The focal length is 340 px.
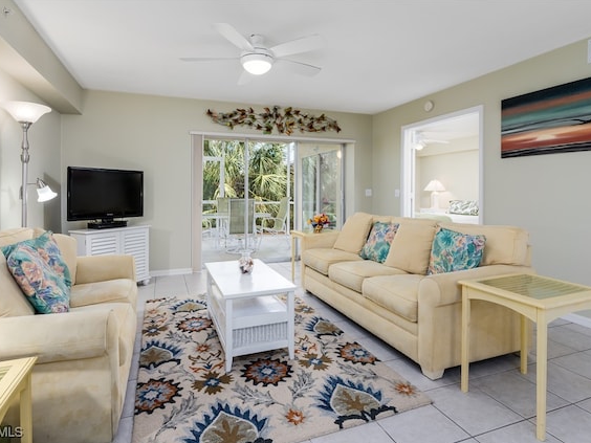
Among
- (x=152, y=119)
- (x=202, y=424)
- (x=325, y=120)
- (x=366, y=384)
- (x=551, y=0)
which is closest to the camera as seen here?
(x=202, y=424)

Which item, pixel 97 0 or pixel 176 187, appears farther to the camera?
pixel 176 187

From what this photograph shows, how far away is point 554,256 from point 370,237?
1733mm

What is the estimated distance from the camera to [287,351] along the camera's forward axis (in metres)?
2.53

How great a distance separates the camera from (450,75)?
4.06 m

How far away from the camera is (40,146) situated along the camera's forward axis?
3.60 m

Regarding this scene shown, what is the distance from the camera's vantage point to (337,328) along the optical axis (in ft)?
9.77

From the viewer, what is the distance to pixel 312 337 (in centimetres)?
277

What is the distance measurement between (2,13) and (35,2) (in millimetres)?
282

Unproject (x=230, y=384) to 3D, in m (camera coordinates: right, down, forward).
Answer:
(-0.40, 1.00, 2.09)

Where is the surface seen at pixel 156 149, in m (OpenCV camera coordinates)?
(-1.95, -1.01, 4.75)

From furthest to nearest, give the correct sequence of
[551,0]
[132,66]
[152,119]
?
[152,119] > [132,66] > [551,0]

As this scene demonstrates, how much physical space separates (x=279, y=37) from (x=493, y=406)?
3060 mm

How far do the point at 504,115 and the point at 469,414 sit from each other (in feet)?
10.5

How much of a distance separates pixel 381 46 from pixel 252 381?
3.03 metres

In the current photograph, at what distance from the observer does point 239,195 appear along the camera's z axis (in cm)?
612

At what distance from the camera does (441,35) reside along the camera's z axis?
9.78ft

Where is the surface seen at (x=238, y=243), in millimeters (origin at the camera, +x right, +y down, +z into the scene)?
(-1134, 434, 6728)

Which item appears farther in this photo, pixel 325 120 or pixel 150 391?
pixel 325 120

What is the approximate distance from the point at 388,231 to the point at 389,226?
0.07 m

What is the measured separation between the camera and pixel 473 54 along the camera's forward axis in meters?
3.45

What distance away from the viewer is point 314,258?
369 cm

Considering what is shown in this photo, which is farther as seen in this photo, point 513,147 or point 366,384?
point 513,147
